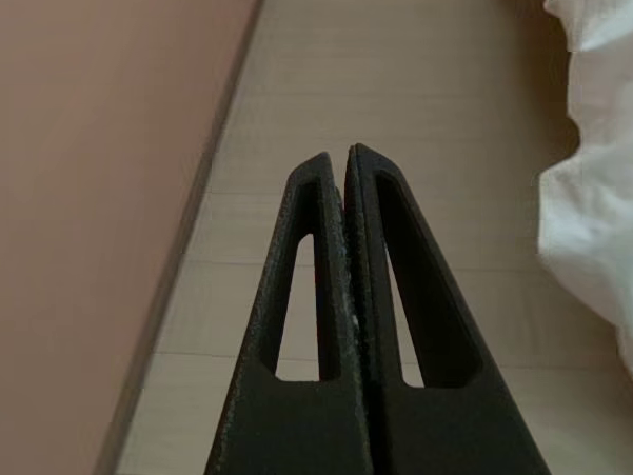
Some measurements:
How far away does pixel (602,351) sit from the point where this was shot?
97.4 cm

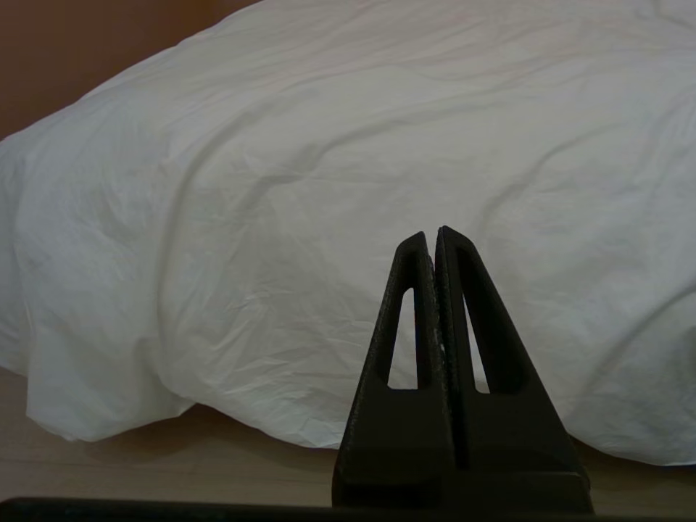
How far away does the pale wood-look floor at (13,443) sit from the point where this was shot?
96.8 cm

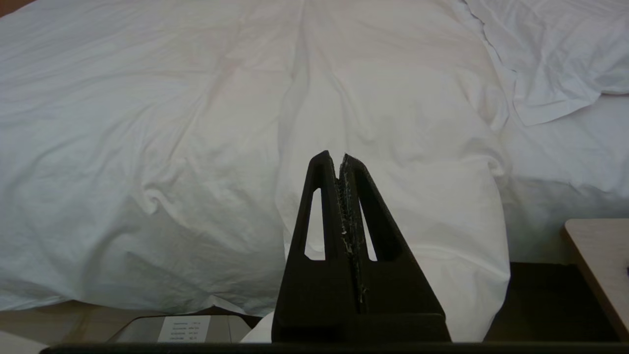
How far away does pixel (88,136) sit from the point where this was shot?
57.1 cm

